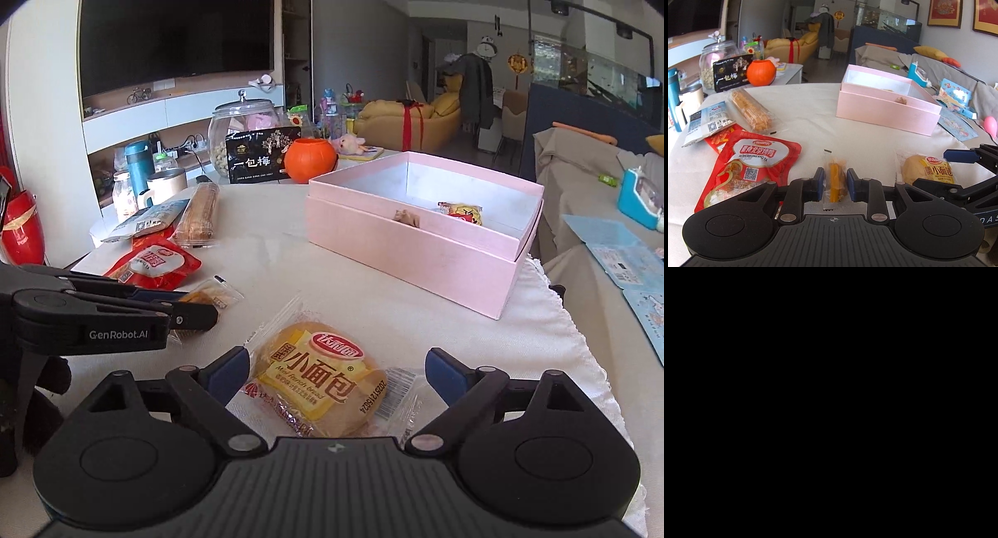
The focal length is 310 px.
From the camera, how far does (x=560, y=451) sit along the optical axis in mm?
43

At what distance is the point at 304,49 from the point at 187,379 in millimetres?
3144

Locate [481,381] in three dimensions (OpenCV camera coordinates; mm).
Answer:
(43, 30, 82)

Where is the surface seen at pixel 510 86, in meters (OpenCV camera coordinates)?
(2.948, -3.281, 3.864)

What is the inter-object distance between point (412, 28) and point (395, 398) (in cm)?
627.0

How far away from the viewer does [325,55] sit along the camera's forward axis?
9.017ft

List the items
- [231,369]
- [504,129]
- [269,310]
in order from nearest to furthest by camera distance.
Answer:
[231,369]
[269,310]
[504,129]

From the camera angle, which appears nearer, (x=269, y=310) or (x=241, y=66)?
(x=269, y=310)

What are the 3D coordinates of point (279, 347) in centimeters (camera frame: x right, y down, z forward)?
(-2.9, 3.5, 15.5)

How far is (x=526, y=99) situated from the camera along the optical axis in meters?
2.125

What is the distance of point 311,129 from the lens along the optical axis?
882mm

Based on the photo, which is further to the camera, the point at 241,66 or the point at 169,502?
the point at 241,66

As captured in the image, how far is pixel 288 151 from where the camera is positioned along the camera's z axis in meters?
0.822

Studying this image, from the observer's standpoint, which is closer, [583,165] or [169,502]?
[169,502]

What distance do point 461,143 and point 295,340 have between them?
14.458ft

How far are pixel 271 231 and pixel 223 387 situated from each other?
262 mm

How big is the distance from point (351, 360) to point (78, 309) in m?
0.131

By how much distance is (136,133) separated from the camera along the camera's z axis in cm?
145.3

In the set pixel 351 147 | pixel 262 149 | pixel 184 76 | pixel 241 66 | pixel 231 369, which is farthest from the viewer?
pixel 241 66

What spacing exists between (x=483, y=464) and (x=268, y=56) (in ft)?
9.344

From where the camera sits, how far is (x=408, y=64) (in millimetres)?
4464

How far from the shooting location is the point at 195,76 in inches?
65.39

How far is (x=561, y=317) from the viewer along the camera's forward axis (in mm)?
203
